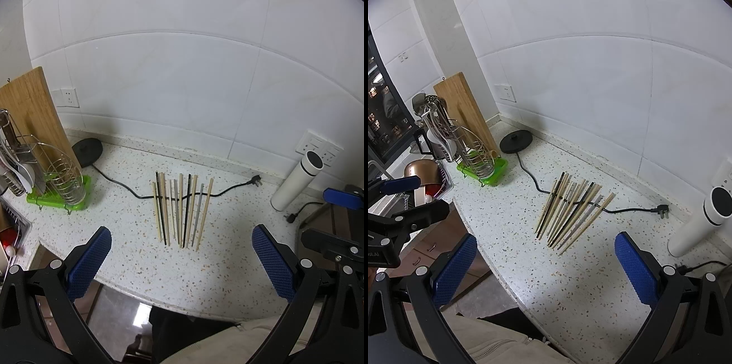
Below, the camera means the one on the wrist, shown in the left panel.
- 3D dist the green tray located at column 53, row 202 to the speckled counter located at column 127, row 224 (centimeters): 25.5
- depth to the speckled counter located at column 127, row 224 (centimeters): 46.3
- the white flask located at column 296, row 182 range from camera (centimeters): 40.7
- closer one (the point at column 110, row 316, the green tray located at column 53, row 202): green tray located at column 53, row 202
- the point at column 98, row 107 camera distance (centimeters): 53.7
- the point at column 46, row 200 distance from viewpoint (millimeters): 431
